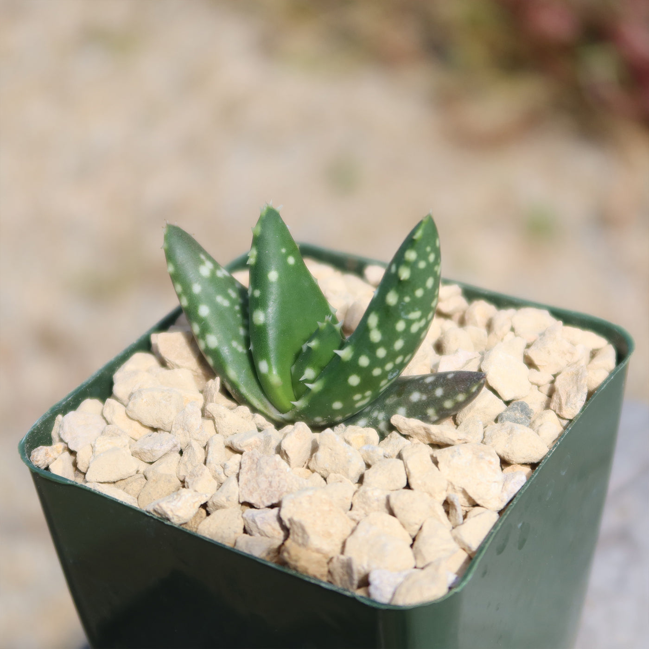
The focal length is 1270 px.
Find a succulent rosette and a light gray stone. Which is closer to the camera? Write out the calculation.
Succulent rosette: at (309, 335), depth ≈ 20.0 cm
Light gray stone: at (314, 521), depth ≈ 17.4 cm
Comparison: 17.4 < 20.0
Closer to the camera: light gray stone
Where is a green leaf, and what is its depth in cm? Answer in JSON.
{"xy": [381, 334], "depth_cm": 18.2}
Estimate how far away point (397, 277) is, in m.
0.177
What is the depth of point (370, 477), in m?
0.184
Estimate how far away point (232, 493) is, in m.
0.184
